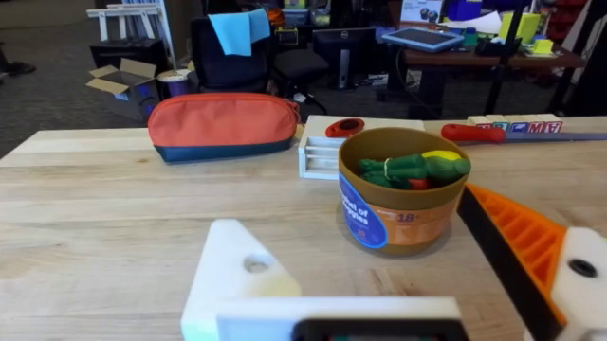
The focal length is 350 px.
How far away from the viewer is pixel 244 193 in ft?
1.602

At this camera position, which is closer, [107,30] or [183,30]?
[107,30]

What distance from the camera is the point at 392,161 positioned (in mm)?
363

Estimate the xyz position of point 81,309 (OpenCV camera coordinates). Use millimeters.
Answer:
(-214, 132, 336)

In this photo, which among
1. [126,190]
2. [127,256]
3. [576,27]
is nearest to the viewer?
[127,256]

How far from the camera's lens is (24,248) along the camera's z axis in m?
0.406

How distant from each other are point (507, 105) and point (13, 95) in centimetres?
418.2

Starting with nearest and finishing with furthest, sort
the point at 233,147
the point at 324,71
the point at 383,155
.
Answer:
the point at 383,155 → the point at 233,147 → the point at 324,71

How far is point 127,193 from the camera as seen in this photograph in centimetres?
49.0

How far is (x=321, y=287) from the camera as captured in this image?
35.4cm

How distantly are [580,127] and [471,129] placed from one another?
23.4 cm

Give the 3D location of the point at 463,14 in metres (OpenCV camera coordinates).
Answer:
(0.800, -0.785, 1.701)

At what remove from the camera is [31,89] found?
10.474 feet

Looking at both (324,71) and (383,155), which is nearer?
(383,155)

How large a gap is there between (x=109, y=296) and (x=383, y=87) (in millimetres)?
3023

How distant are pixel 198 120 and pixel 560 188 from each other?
0.536 metres

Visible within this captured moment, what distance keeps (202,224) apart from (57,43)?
5.197 meters

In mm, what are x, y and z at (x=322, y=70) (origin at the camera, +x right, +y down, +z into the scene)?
(157, -734, 2450)

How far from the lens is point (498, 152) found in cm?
56.7

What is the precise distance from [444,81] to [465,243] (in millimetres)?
1282

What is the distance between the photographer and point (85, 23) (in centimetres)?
507.5

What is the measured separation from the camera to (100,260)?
0.388 meters

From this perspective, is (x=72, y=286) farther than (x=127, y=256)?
No
